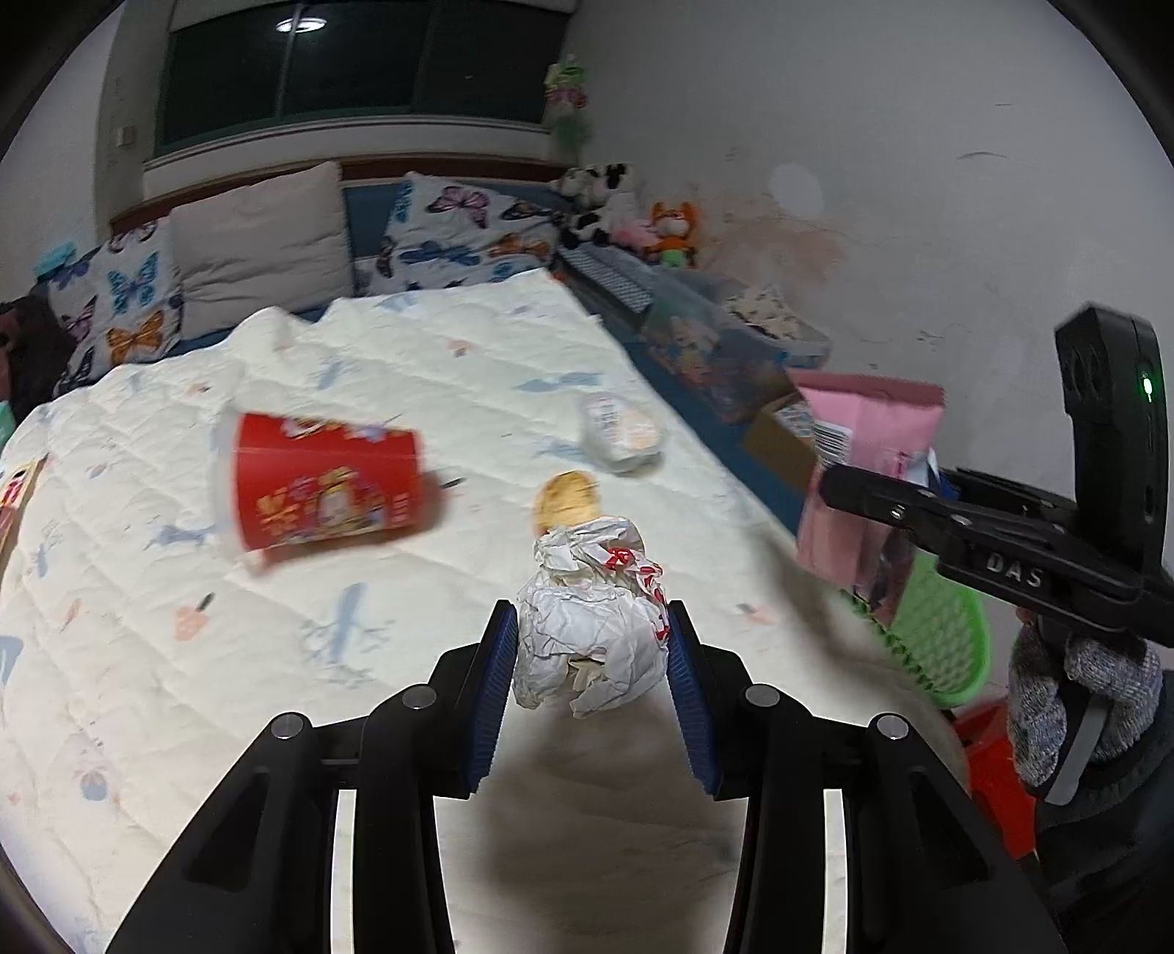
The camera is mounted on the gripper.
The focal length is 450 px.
<question>If this photo were mirrored left to right, would the red paper cup end up on the right half?</question>
<answer>yes</answer>
<question>If a pointer landed on the round biscuit when it was meant for the red paper cup, which direction would correct it, right or left?</question>
<answer>left</answer>
